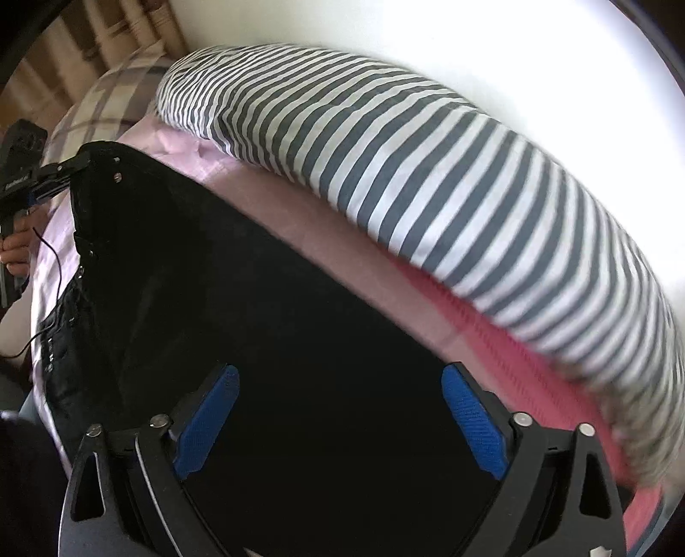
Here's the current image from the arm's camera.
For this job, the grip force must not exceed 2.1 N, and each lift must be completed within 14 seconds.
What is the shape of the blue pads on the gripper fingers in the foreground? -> The blue pads are elongated with rounded ends.
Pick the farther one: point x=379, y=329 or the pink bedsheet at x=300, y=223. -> the pink bedsheet at x=300, y=223
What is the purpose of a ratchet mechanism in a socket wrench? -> It allows the handle to drive the fastener in one direction while swinging back freely in the other.
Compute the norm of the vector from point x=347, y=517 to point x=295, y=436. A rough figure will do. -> 3 in
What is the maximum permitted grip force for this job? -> 2.1 N
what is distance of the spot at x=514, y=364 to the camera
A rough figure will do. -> 6 in
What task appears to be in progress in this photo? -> Handling or arranging a black cloth item
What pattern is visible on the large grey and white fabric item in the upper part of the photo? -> Stripes
